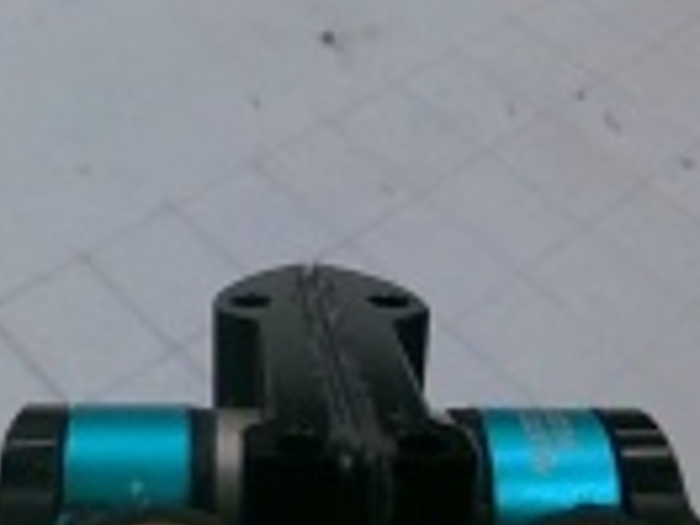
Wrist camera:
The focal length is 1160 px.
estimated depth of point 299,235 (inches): 7.9
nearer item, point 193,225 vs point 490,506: point 490,506
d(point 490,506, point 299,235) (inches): 4.9
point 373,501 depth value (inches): 3.0
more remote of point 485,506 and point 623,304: point 623,304
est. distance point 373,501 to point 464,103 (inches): 6.6
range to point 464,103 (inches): 9.2
